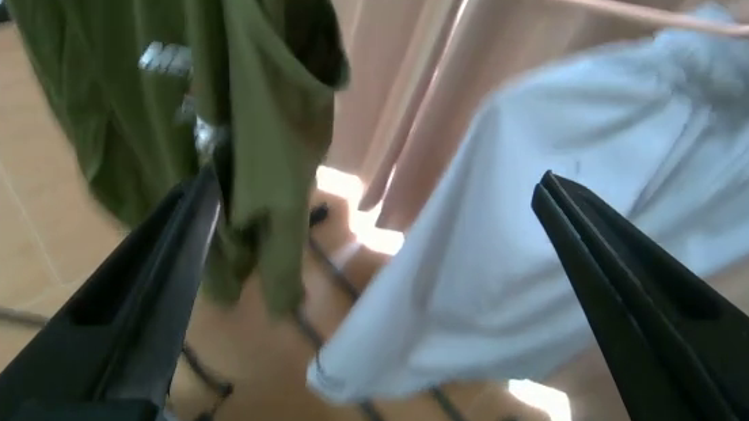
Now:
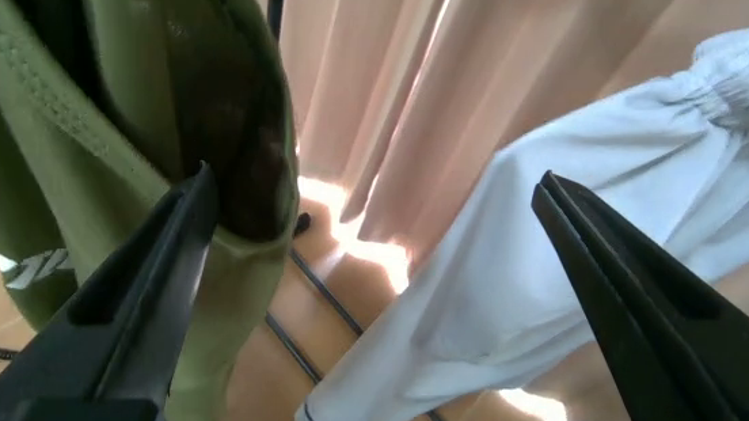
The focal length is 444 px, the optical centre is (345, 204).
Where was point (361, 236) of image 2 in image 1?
[379, 225]
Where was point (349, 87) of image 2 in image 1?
[371, 81]
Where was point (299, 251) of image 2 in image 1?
[317, 240]
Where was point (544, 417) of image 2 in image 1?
[549, 411]
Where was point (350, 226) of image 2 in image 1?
[368, 214]
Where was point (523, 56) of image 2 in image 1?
[537, 51]
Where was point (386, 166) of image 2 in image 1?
[404, 156]
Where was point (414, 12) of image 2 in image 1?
[435, 9]
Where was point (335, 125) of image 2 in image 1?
[356, 117]
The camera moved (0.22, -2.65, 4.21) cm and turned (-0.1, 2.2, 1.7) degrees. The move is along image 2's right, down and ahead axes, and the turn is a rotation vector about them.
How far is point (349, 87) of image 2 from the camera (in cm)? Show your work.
Match in image 1: (371, 81)
Lens distortion: small
With the camera's turn undone = (371, 81) rotated by (0.1, -2.2, -1.7) degrees = (350, 80)
Disparity in y = 80 - 87 = -7 px, too small to triangulate
Depth ≈ 89.4 cm
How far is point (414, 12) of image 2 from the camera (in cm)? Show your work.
Match in image 1: (435, 9)
Lens distortion: small
With the camera's turn undone = (435, 9) rotated by (0.1, -2.2, -1.7) degrees = (412, 7)
Disparity in y = 7 - 12 = -5 px, too small to triangulate
Depth ≈ 72.1 cm
